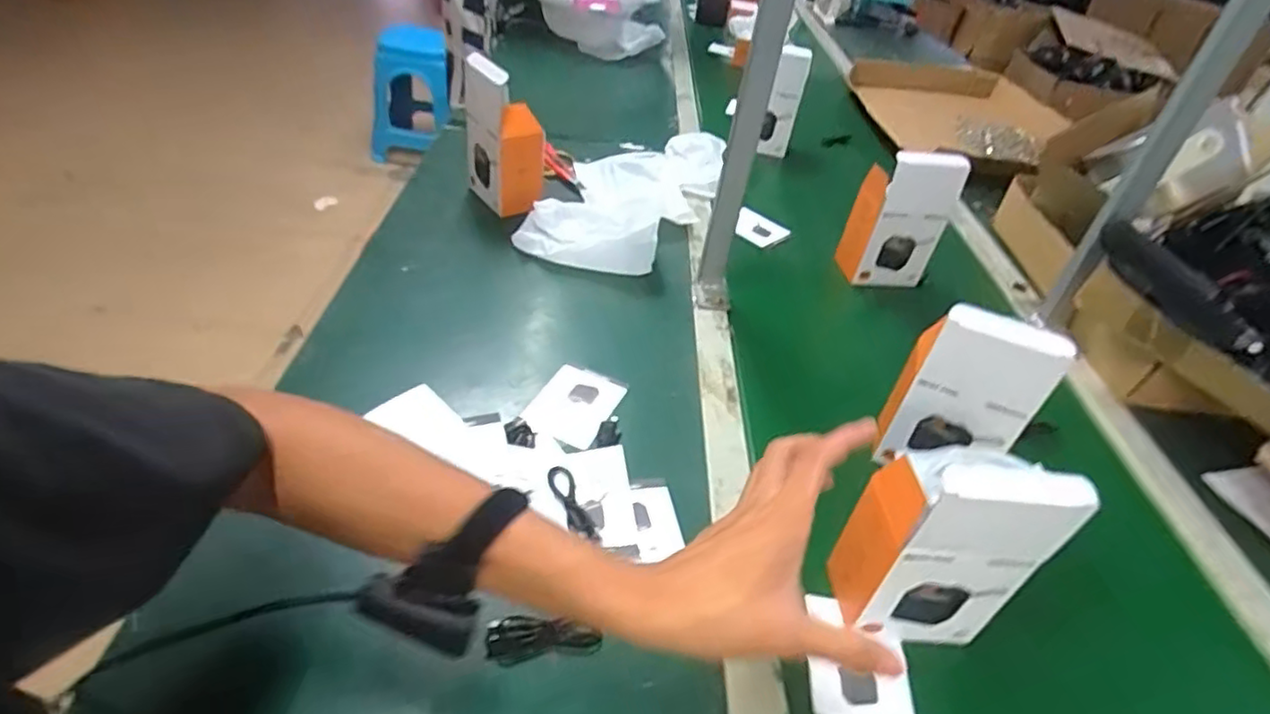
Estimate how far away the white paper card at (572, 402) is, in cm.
62.4
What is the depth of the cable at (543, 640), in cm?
44.4
